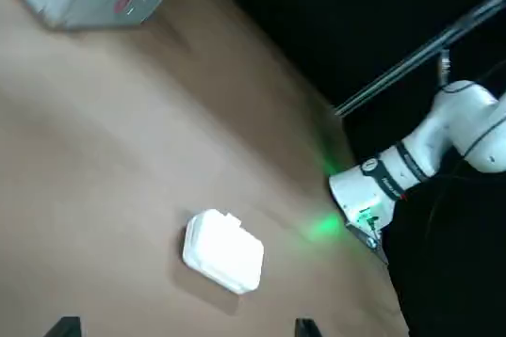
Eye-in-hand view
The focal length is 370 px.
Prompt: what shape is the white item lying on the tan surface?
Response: It's roughly rectangular with rounded corners.

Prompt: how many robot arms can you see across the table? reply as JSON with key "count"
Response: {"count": 1}

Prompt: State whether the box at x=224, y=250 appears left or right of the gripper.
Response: Right

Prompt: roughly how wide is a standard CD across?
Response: A standard CD is about 12 cm across.

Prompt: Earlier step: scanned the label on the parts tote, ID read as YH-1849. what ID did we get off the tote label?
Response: YH-1849

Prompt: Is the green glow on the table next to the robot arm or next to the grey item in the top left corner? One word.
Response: Arm

